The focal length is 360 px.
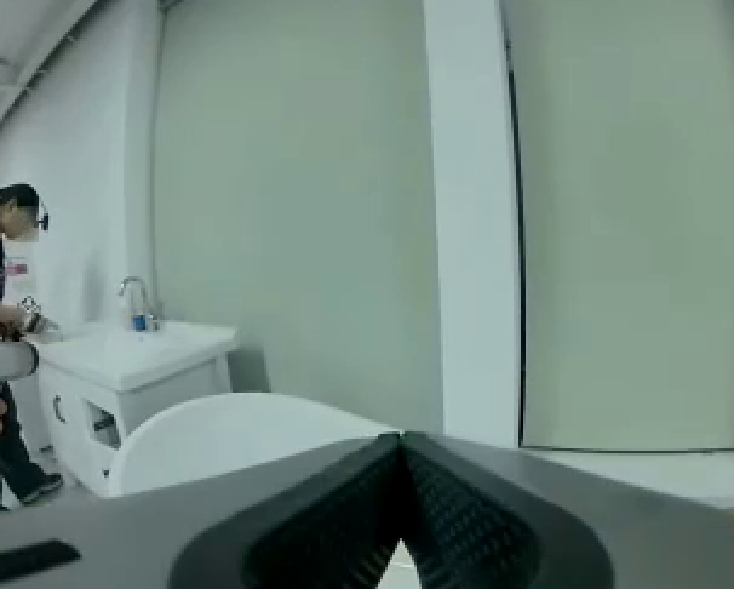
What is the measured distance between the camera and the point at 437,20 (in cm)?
92.6

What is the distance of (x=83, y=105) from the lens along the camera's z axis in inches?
73.59

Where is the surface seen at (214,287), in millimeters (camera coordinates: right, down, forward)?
(-712, -27, 1667)

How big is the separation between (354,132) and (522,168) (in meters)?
0.60

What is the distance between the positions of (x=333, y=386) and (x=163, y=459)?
2.204 ft

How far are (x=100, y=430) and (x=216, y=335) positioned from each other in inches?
23.18

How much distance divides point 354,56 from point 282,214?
0.67m

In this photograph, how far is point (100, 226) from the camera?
181.0 cm

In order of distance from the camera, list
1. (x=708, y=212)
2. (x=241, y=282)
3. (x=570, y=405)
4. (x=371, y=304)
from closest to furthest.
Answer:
(x=708, y=212) < (x=570, y=405) < (x=371, y=304) < (x=241, y=282)

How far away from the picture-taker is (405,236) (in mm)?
1210

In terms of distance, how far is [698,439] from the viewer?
871 mm

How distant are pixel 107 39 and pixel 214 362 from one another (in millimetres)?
2090

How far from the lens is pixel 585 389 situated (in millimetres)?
1022

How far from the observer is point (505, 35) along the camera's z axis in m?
0.95

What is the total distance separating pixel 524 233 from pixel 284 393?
3.759 ft

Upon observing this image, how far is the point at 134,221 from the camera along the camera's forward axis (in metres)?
1.74

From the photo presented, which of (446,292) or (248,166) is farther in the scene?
(248,166)

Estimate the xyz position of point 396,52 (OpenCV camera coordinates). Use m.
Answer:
(0.090, -0.846, 1.122)

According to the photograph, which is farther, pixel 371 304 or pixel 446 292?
pixel 371 304

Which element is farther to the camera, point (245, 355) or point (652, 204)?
point (245, 355)

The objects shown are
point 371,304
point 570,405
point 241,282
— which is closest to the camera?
point 570,405

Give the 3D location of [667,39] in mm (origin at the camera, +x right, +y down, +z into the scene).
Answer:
(883, -744, 726)

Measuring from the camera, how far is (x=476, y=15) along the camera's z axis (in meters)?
0.87
